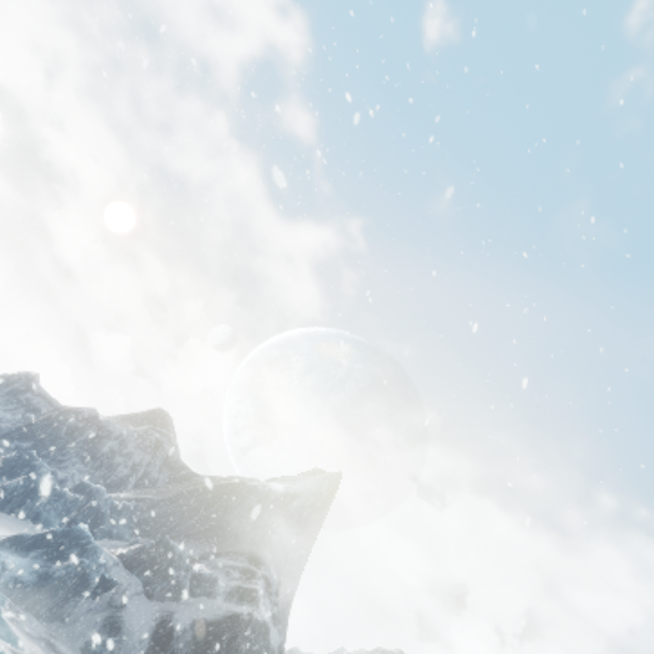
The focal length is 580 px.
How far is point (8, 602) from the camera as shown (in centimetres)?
3054

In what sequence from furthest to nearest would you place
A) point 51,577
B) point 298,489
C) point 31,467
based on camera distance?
point 298,489
point 31,467
point 51,577

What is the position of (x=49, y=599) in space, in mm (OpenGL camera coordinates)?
(-18005, -17561, -33718)

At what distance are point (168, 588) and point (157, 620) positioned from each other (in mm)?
3224

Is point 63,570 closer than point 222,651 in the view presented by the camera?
Yes

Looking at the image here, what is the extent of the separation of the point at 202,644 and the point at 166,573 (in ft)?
20.9

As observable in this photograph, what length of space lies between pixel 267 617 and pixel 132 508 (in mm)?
18926

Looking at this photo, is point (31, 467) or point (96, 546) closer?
point (96, 546)

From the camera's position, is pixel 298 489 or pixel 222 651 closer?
pixel 222 651

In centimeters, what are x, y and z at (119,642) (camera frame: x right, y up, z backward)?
(-1421, -2149, -3566)

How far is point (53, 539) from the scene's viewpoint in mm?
37593

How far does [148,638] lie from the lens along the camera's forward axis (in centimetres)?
3779

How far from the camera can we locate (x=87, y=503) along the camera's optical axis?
53.7 metres

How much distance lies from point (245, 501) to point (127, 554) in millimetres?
24153

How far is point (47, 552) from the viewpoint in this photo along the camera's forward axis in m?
36.6

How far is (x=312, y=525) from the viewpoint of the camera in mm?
71470

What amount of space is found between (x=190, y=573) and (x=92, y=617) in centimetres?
986

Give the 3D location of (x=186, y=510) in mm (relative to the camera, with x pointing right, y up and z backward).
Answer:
(-16158, -20927, -61759)

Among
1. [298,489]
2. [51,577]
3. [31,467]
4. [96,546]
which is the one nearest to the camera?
[51,577]

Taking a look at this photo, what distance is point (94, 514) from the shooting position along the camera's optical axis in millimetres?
53034

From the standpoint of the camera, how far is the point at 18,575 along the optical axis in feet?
109

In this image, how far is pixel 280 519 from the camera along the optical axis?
6510 cm

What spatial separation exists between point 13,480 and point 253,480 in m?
32.3
